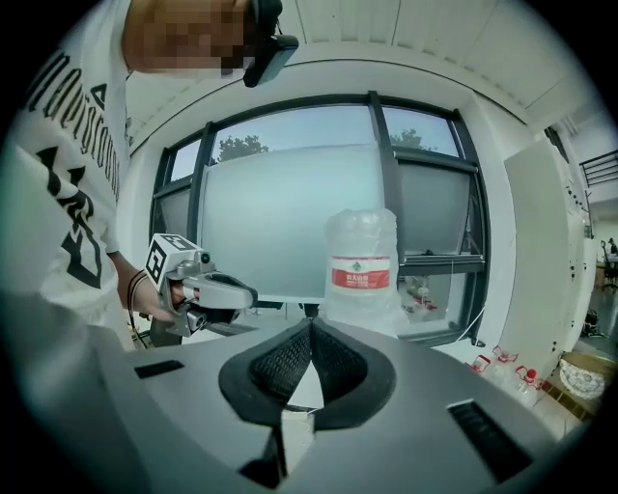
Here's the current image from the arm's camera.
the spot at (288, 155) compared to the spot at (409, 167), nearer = spot at (409, 167)
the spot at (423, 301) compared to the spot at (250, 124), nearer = spot at (423, 301)
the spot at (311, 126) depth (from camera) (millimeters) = 1094
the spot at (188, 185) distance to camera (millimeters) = 1258
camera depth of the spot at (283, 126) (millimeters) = 1135
